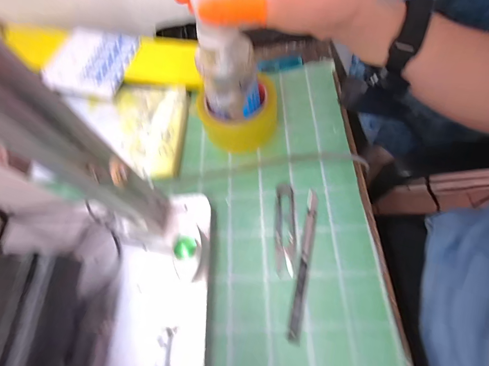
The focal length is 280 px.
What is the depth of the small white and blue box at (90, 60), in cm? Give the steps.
Edge pixels: (43, 67), (123, 80)
True size across the view ≈ 12.3 cm
Size in the image = √((123 - 43)² + (80 - 67)²) = 81 px
Depth = focal length · true size / size in the image = 280 · 12.3 / 81 = 42.5 cm
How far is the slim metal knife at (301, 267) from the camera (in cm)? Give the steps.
Edge pixels: (315, 192), (292, 342)
True size across the view ≈ 16.0 cm
Size in the image = √((315 - 292)² + (342 - 192)²) = 152 px
Depth = focal length · true size / size in the image = 280 · 16.0 / 152 = 29.5 cm
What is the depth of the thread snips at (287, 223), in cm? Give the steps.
Edge pixels: (282, 183), (281, 277)
True size across the view ≈ 10.5 cm
Size in the image = √((282 - 281)² + (277 - 183)²) = 94 px
Depth = focal length · true size / size in the image = 280 · 10.5 / 94 = 31.3 cm
